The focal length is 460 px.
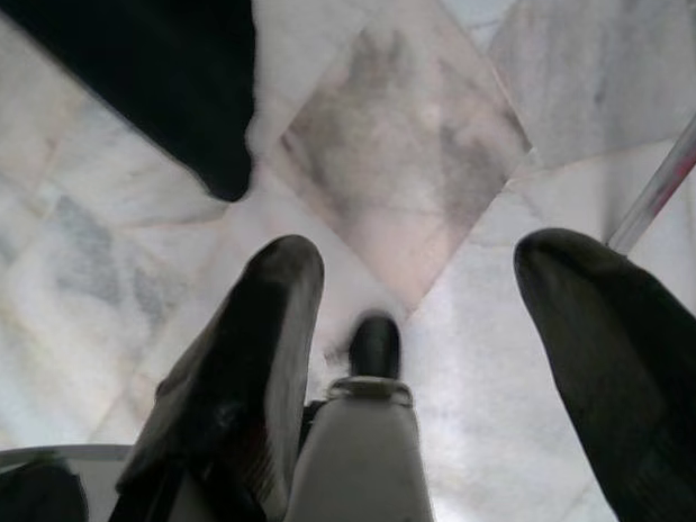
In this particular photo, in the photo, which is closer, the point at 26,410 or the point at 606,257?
the point at 606,257

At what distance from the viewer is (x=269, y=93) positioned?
0.686 metres

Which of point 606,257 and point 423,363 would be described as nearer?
point 606,257

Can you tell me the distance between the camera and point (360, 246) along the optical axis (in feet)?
2.136

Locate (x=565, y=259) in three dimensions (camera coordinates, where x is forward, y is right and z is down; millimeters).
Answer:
(83, 40, 0)

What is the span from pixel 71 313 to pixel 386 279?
0.487 metres

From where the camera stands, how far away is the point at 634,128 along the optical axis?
0.622 meters

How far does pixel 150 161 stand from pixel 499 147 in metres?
0.527

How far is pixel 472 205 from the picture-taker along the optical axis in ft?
2.091

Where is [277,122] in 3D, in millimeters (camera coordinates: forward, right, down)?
(681, -106, -208)

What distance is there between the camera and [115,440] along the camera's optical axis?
67.1cm

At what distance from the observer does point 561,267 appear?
8.3 centimetres

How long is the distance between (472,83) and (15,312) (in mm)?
781

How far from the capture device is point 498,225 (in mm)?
631

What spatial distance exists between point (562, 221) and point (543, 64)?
0.745 feet

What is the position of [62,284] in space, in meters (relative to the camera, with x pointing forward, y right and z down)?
(0.705, -0.445, 0.036)

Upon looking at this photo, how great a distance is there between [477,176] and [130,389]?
59.6 centimetres

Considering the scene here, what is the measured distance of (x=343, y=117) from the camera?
0.669m

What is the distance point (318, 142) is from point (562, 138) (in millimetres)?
346

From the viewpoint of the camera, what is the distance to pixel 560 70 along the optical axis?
640mm
